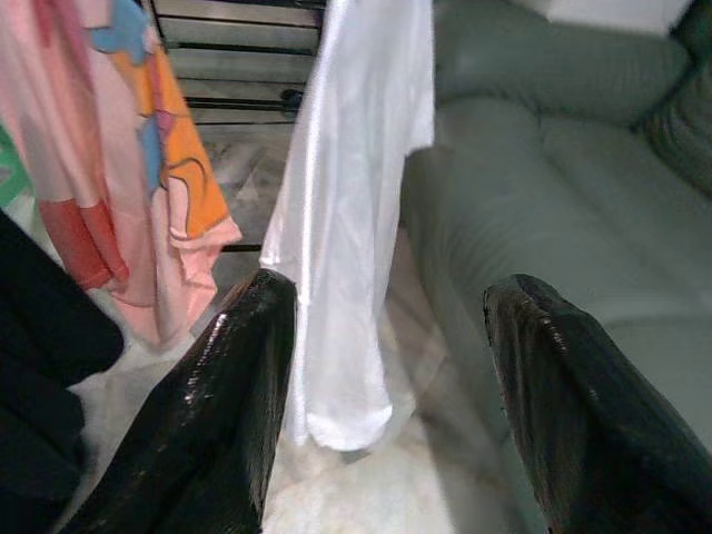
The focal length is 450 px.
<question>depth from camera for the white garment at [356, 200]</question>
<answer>It's roughly 0.474 metres from the lens.</answer>
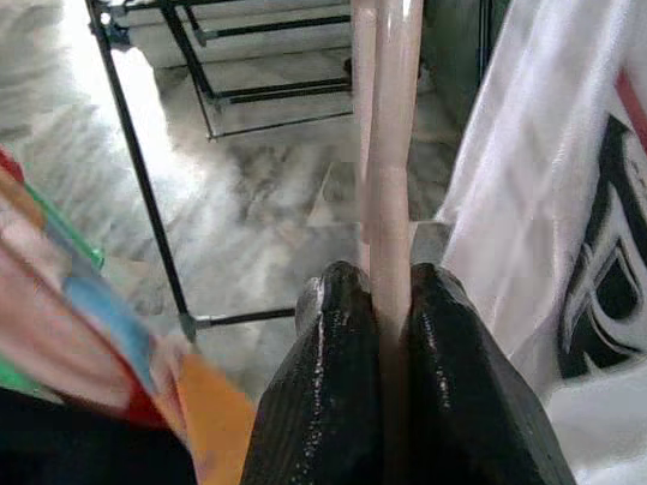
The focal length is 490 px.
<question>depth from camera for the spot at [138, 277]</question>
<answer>It's roughly 1.078 metres from the lens.</answer>
